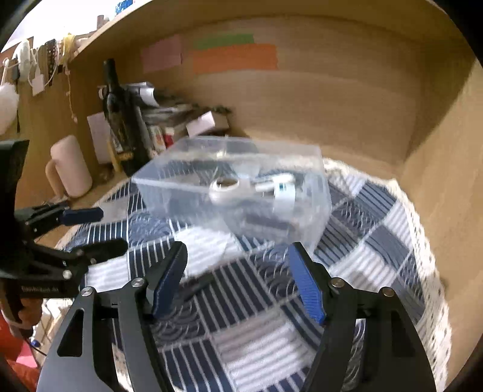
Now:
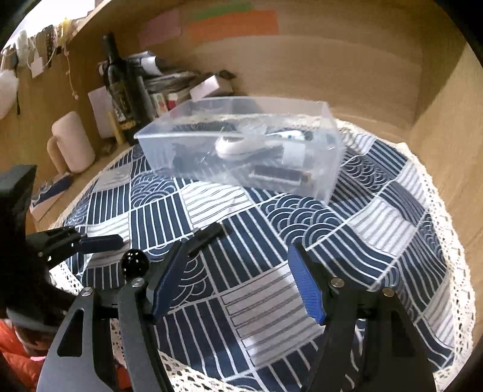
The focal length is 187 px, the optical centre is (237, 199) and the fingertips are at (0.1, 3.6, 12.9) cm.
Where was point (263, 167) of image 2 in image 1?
[254, 216]
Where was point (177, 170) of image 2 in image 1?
[172, 212]
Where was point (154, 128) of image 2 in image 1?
[151, 168]
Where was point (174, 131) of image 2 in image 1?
[169, 171]
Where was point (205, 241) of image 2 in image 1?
[198, 288]
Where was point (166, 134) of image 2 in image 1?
[161, 178]
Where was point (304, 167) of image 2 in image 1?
[294, 216]
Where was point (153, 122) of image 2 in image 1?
[149, 161]
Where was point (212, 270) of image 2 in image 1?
[204, 314]
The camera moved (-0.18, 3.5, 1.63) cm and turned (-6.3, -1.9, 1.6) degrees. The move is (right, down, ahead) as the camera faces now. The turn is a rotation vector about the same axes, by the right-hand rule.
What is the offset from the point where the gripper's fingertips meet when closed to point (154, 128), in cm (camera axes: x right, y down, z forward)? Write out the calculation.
In image 1: (151, 168)
Lens distortion: too large to triangulate
Estimated depth ~ 24.7 cm
Right of the camera ~ -12.5 cm
Down from the camera ~ -10.9 cm
Offset = (right, down, depth) - fingertips = (-12.5, -10.9, 24.7) - (0.1, 3.6, 12.9) = (-12.6, -14.5, 11.8) cm
Between the fingers? no
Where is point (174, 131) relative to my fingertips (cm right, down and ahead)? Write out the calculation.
In image 1: (169, 171)
Lens distortion: too large to triangulate
Estimated depth ~ 30.0 cm
Right of the camera ~ -11.2 cm
Down from the camera ~ -12.1 cm
Offset = (right, down, depth) - fingertips = (-11.2, -12.1, 30.0) - (0.1, 3.6, 12.9) = (-11.3, -15.7, 17.1) cm
Between the fingers? no
